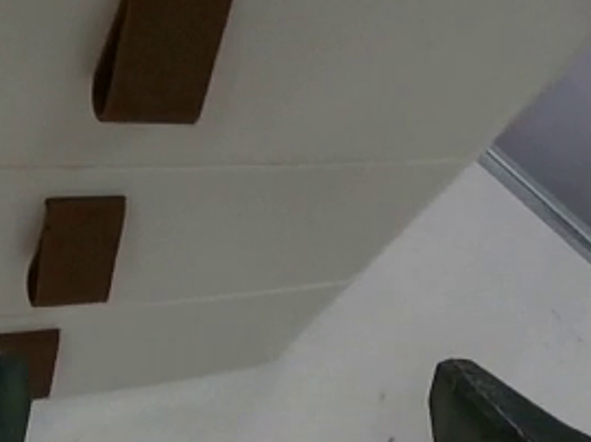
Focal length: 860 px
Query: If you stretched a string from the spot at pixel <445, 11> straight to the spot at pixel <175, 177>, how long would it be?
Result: about 76 millimetres
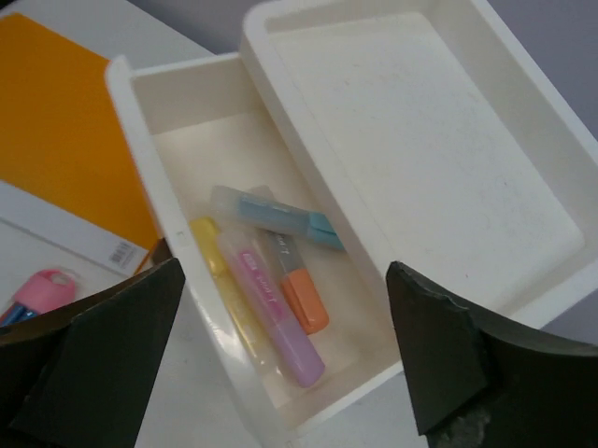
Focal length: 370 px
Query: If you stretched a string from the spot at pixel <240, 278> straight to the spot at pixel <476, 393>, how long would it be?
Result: about 194 millimetres
